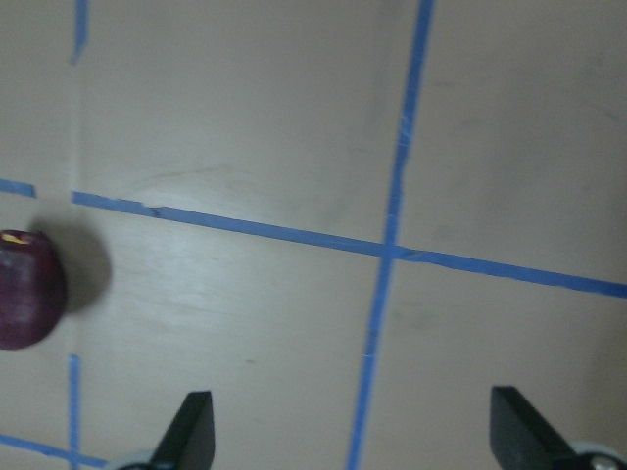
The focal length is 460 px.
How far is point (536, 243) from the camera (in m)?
0.31
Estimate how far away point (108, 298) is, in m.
0.37
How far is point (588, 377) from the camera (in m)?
0.32
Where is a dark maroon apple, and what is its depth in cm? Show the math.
Pixel: (33, 288)
Edge pixels: (33, 233), (33, 343)
Apparent size = 343 - 233 = 110 px
Actual size ≈ 8.6 cm
Depth = focal length × actual size / apparent size = 460 × 8.6 / 110 = 36.0 cm
